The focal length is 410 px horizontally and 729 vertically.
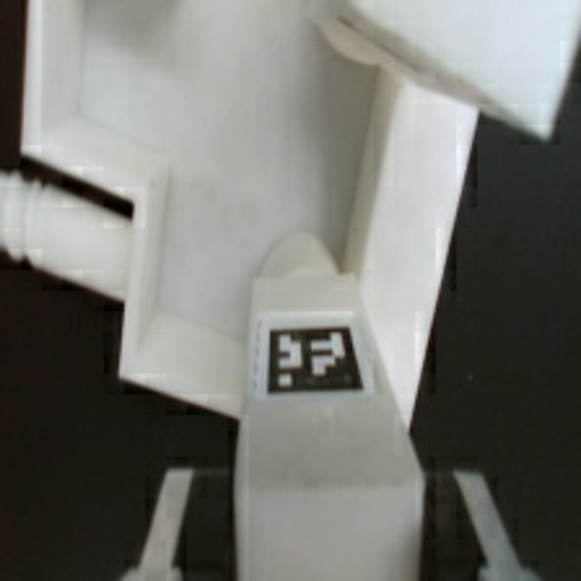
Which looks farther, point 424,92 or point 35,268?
point 35,268

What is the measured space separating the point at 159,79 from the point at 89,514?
0.101 metres

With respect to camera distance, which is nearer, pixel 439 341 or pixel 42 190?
pixel 42 190

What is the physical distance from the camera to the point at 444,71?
60 mm

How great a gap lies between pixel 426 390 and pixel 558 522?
7.4 centimetres

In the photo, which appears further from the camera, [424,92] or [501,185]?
[501,185]

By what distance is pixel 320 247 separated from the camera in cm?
14.6

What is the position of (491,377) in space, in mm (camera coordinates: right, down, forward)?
(80, 21, 166)

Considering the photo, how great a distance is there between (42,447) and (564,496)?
0.708 ft

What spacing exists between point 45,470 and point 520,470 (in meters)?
0.193

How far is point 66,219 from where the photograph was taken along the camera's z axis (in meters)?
0.127

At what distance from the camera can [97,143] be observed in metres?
0.126

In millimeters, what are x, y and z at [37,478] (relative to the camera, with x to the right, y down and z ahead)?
(-100, 42, 160)

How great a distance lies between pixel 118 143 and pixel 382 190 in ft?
0.275

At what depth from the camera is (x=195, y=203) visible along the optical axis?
0.471 ft

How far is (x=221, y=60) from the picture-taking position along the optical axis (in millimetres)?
136

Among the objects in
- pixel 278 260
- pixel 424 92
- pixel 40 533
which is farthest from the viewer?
pixel 40 533

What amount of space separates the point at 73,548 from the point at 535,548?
0.197 m

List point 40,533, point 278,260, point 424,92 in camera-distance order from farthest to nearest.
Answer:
point 40,533
point 278,260
point 424,92

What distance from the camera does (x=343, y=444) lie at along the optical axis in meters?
0.070

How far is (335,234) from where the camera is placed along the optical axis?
0.150 m

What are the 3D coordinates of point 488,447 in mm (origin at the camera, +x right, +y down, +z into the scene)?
(81, 38, 172)

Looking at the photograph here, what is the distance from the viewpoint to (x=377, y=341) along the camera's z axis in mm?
129
